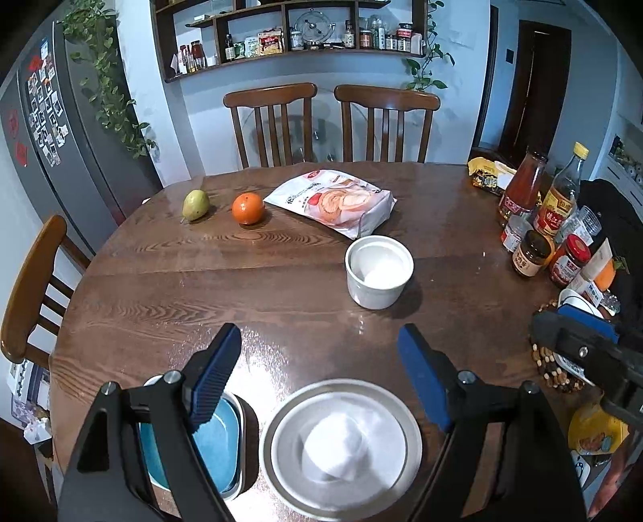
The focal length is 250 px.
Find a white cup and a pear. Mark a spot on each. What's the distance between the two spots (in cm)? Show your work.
White cup: pixel (378, 262), depth ≈ 32.6 cm
Pear: pixel (195, 203), depth ≈ 43.1 cm
Offset across the image ≈ 34.6 cm
Depth offset = 43.1 - 32.6 = 10.5 cm
Total distance = √(offset across the image² + depth offset²) = √(34.6² + 10.5²) = 36.2 cm
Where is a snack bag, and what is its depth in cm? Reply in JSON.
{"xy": [336, 198], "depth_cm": 39.2}
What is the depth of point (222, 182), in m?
0.556
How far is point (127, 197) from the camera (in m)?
0.992
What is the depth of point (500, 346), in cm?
26.2
